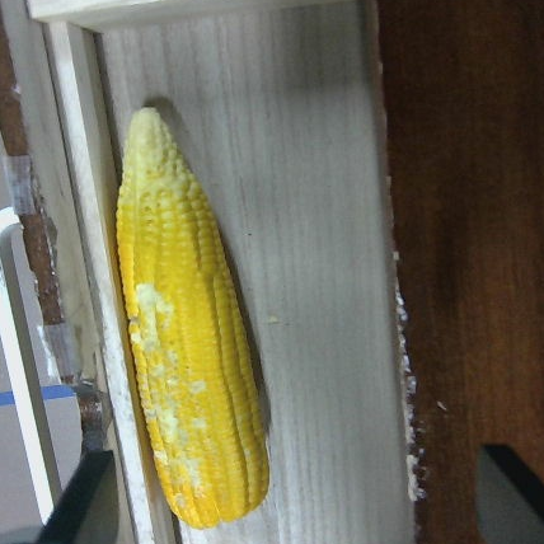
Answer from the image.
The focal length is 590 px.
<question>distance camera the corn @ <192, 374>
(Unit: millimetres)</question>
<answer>257 mm.</answer>
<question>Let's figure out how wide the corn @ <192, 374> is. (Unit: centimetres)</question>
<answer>5.0 cm.</answer>
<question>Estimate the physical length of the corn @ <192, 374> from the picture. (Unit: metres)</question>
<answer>0.193 m.</answer>
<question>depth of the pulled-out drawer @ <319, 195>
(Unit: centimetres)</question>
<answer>29.2 cm.</answer>
